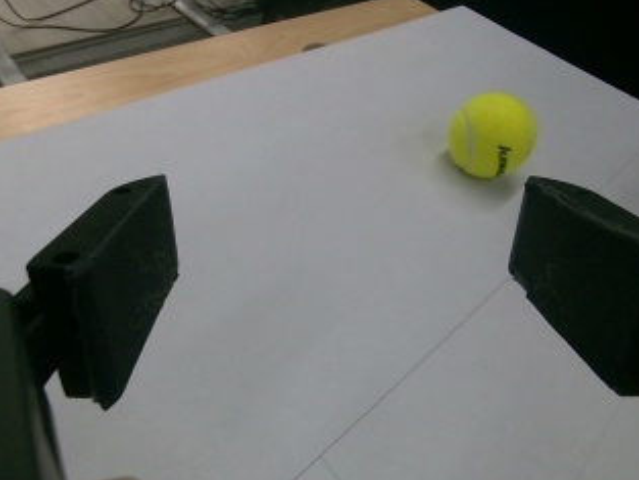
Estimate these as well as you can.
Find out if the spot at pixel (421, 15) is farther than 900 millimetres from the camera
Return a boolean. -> False
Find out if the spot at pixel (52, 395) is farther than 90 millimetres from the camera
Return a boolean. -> True
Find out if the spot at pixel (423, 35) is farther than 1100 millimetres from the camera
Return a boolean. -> False
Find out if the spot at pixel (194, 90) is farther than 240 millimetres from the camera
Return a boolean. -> True
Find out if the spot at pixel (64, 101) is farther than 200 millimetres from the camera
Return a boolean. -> True
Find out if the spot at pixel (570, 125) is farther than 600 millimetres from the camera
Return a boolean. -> False
